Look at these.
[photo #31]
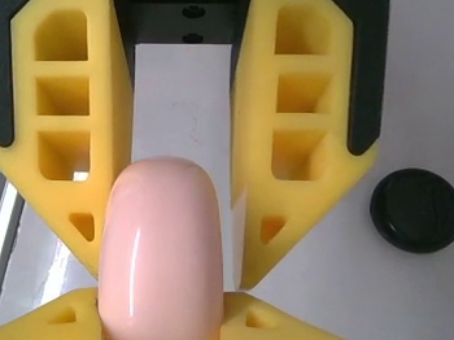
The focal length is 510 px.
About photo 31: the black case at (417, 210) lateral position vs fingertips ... 5.6in to the right
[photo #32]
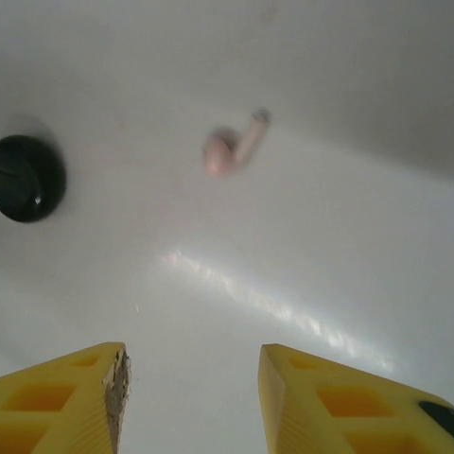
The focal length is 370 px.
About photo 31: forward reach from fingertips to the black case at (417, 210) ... 6.6in
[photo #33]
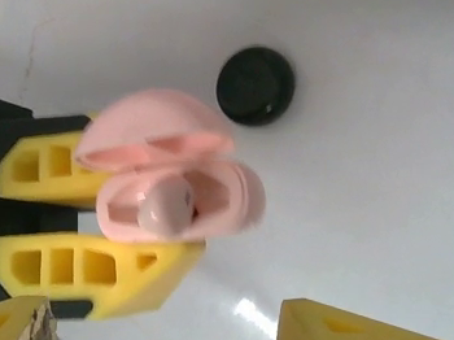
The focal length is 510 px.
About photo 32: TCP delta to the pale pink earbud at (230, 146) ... 0.6in to the right / 1.2in up / 3.6in forward
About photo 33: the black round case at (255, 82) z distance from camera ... 11.8in
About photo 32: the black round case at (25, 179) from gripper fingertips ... 5.8in
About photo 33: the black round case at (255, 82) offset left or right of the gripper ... 2.1in to the right
